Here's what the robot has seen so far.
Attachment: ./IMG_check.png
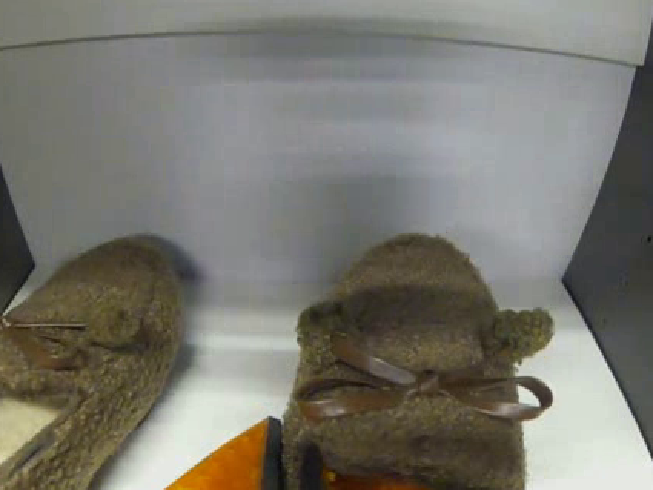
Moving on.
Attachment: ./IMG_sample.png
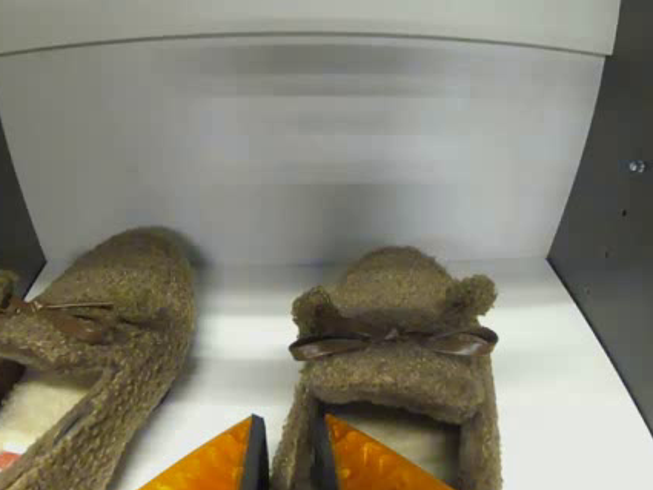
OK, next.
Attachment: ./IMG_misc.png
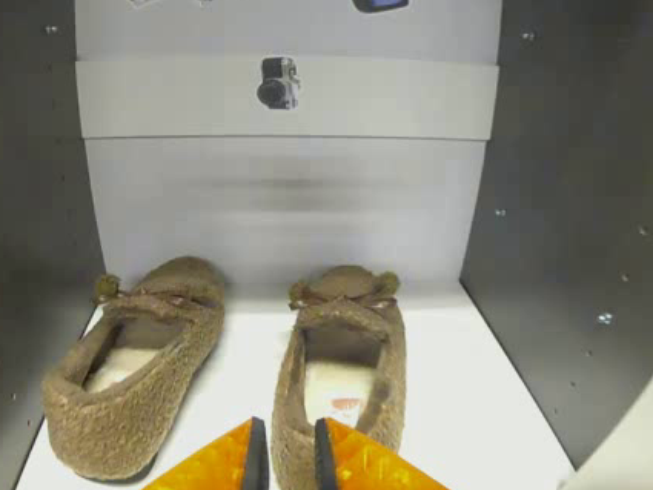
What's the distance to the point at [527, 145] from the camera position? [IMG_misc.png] Roughly 36.0 centimeters
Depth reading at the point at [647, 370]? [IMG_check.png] Roughly 21.3 centimeters
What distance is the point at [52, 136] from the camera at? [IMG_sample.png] Roughly 25.0 centimeters
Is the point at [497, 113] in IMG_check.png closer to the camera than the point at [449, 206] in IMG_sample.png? Yes
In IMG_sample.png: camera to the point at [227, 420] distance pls Roughly 22.7 centimeters
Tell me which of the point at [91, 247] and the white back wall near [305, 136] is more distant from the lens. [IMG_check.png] The point at [91, 247]
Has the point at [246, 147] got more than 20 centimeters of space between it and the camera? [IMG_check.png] Yes
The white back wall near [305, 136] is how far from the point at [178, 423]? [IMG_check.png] Roughly 17.1 centimeters
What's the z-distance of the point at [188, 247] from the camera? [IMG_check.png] Roughly 28.4 centimeters
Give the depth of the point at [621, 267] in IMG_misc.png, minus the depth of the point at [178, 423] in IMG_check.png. 3.6 centimeters
